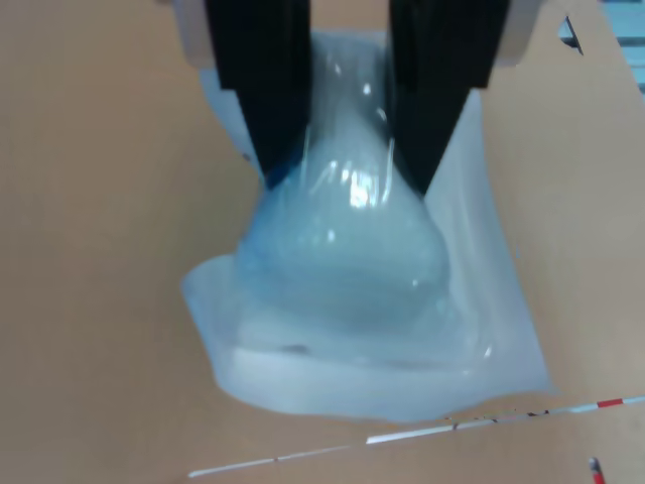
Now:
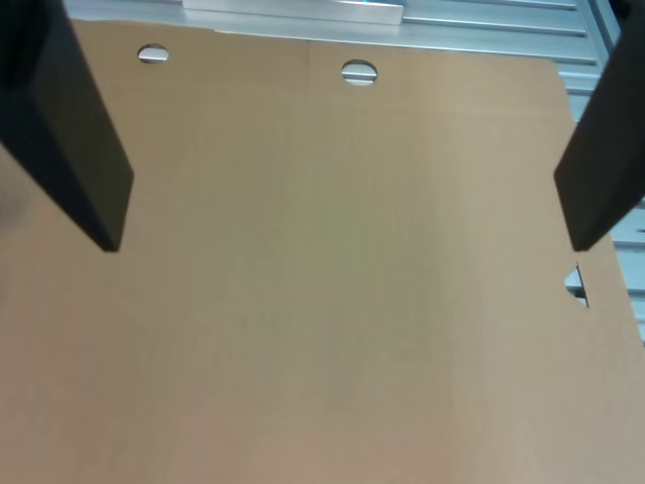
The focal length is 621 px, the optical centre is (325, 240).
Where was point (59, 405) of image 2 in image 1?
[73, 196]
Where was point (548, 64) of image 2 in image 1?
out of view
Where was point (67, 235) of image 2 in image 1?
[30, 24]
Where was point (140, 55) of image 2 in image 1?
out of view
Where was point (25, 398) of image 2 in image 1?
[32, 193]
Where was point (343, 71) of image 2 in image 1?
out of view
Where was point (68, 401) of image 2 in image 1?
[81, 192]
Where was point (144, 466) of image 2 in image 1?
[182, 244]
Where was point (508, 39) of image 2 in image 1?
out of view
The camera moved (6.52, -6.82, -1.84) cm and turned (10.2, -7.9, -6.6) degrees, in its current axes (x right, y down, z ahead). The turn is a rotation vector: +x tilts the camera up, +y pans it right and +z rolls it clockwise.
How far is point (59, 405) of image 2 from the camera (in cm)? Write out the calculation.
Match in image 1: (73, 196)
Lens distortion: small
Corrected for the turn = (73, 196) rotated by (-10.2, 7.9, 6.6) degrees = (168, 284)
Disparity in y = 284 - 405 = -121 px
Pixels from centre = 284 - 240 = 44 px
Depth = (focal length · move down - pixels from centre · move ahead) / disparity = (621 · (-6.82) - 44 · (-1.84)) / (-121) = (-4235.22 - (-80.96)) / (-121) = -4154.26 / (-121) = 34.3 cm
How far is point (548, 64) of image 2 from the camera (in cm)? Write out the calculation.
Match in image 1: out of view, so can't triangulate
Depth ≈ 56.0 cm
